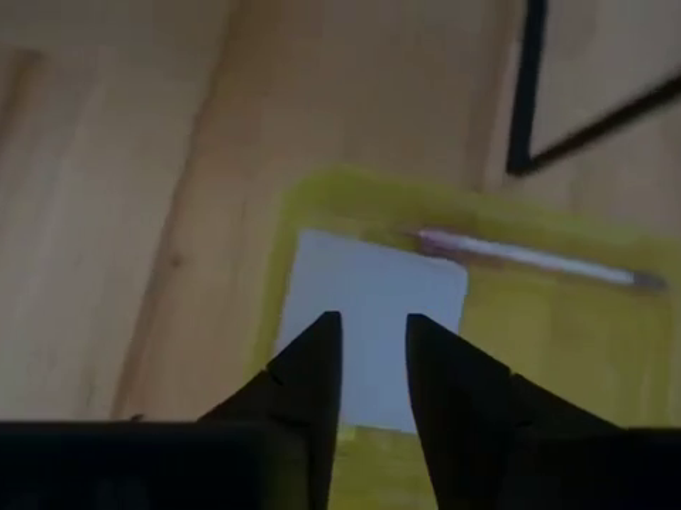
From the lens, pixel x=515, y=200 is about 23 cm away.
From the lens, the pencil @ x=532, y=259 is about 23 cm away.
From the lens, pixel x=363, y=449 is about 20 cm away.
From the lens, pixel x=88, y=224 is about 20 cm away.
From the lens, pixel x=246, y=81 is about 22 cm away.
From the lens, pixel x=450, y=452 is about 8 cm away.
